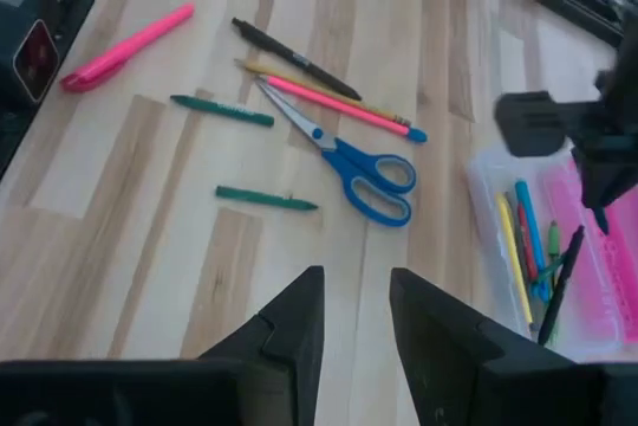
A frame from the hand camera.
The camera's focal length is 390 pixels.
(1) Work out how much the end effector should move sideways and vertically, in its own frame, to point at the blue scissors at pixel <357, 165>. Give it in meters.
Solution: right: 0.023 m; down: 0.028 m
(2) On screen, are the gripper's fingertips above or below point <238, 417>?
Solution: above
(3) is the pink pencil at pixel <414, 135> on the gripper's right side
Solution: yes
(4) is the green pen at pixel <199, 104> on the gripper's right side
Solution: no
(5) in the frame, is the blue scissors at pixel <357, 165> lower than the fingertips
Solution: no
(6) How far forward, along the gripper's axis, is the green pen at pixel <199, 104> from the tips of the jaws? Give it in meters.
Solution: 0.240 m
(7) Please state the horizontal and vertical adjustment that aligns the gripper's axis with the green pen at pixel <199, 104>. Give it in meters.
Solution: left: 0.114 m; up: 0.030 m
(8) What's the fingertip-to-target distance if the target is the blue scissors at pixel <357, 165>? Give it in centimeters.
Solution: 26.5 cm
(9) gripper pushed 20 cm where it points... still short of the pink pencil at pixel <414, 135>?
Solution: yes
